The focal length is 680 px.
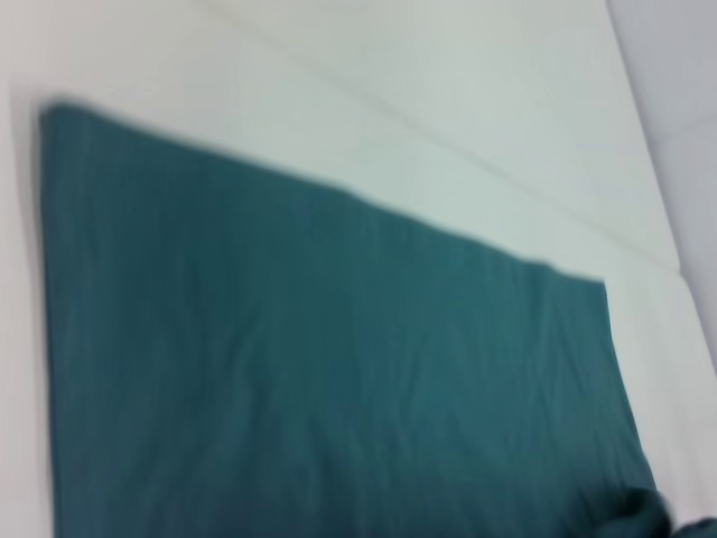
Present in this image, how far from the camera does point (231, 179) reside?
339mm

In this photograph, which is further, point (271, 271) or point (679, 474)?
point (679, 474)

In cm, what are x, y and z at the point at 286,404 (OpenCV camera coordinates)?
(-3.0, 6.1, 31.8)

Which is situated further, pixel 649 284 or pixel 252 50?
pixel 649 284

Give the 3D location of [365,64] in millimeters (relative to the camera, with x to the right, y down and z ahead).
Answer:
(10, -144, 472)

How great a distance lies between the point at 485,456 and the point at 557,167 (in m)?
0.357

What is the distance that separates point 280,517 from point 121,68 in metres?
0.213

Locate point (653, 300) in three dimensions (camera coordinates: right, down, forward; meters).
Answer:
(0.338, 0.031, 0.770)

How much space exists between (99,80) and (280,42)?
13.6 centimetres

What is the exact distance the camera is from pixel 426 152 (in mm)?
497

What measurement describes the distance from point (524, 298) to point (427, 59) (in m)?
0.204

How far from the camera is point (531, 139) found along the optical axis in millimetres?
654

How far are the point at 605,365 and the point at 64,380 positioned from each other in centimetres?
48.0

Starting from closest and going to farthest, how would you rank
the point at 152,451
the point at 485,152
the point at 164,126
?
the point at 152,451 → the point at 164,126 → the point at 485,152

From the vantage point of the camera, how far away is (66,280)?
10.22 inches

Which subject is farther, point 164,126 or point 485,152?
point 485,152

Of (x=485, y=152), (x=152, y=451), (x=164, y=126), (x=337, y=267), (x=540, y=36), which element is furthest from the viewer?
(x=540, y=36)

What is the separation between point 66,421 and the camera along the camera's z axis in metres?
0.243

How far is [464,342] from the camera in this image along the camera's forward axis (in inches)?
17.73

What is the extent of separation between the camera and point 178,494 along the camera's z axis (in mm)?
266

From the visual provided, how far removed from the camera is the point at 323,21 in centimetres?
44.9

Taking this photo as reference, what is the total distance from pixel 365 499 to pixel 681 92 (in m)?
0.833

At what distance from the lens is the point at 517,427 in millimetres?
466
